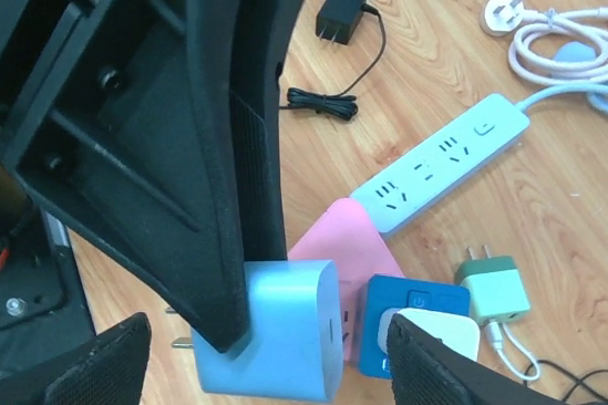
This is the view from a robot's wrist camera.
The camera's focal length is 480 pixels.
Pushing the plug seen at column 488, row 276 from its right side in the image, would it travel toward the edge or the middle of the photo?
the middle
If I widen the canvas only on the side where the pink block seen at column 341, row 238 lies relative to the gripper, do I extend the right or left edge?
right
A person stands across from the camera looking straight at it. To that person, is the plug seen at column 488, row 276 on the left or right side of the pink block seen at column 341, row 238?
left
